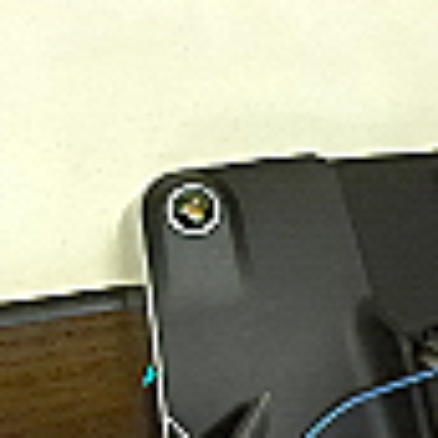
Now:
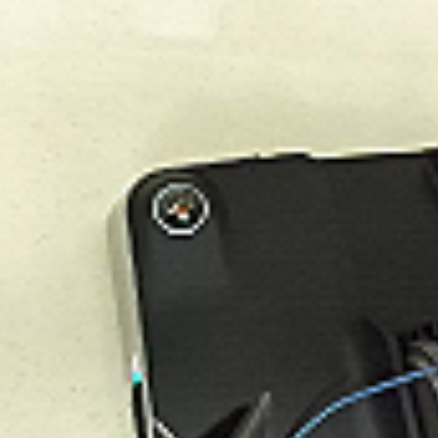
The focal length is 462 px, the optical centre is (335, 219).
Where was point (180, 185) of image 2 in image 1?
[194, 186]
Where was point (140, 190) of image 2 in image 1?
[155, 191]
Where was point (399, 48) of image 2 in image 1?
[410, 48]
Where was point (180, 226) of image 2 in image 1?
[193, 226]
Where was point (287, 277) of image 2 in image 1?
[298, 277]
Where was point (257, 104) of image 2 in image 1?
[268, 105]
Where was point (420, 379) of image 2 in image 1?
[430, 379]
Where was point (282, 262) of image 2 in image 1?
[293, 262]
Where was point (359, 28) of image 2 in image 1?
[369, 28]
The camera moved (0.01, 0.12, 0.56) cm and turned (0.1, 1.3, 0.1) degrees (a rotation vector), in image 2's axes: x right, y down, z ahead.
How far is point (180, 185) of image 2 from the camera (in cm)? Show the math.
Same point in image 1: (194, 186)
Lens distortion: small
With the camera's turn undone = (194, 186) rotated by (-0.1, -1.3, -0.1) degrees = (182, 187)
Shift in x = 182 − 180 = 2 px, too small to triangulate
Depth by eye ≈ 47.1 cm
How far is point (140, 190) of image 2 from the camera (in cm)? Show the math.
Same point in image 1: (155, 191)
Lens distortion: small
With the camera's turn undone = (155, 191) rotated by (-0.1, -1.3, -0.1) degrees = (143, 192)
Shift in x = 143 − 140 = 3 px, too small to triangulate
Depth by eye ≈ 46.2 cm
